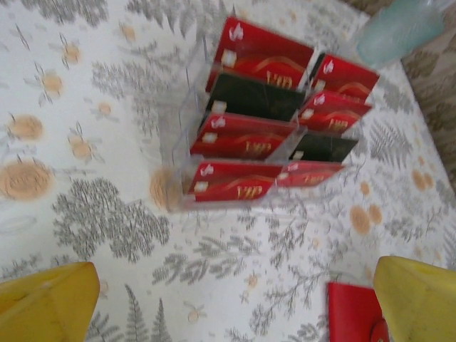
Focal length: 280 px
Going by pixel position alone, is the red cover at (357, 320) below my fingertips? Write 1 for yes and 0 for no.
1.
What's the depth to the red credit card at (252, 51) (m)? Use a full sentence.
The camera is 0.203 m from the red credit card at (252, 51).
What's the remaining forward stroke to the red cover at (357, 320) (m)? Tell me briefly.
Approx. 0.122 m.
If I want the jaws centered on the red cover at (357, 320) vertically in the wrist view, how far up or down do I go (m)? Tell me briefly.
Roughly 0.195 m down.
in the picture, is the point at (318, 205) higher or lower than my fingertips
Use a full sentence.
In the picture, the point at (318, 205) appears higher than the fingertips.
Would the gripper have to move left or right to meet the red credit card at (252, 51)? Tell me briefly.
Going by the photo, right.
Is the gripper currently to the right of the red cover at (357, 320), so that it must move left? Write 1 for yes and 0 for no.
0
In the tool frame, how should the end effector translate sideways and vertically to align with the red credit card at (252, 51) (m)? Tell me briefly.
Shift 0.014 m right and 0.062 m up.
